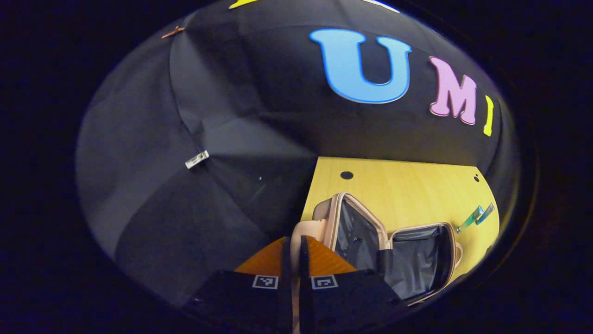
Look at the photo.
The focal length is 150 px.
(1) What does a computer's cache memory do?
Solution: Keeps frequently used data quickly accessible
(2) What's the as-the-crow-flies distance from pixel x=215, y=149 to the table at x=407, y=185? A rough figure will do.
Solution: 31 inches or so.
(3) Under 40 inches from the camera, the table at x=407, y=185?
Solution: Yes
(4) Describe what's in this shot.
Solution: A fisheye view past a gripper with orange fingertips shows an open case with a dark lining on a yellowish wood-look table, with colourful letters on a black backdrop behind it.
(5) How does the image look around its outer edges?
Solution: Black, with a fisheye vignette
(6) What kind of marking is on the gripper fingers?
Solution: Each finger has a square black-and-white fiducial-style tag on it.
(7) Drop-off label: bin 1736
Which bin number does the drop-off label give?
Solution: The drop-off label gives bin 1736.
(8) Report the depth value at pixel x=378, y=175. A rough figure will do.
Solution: That's 23 inches.
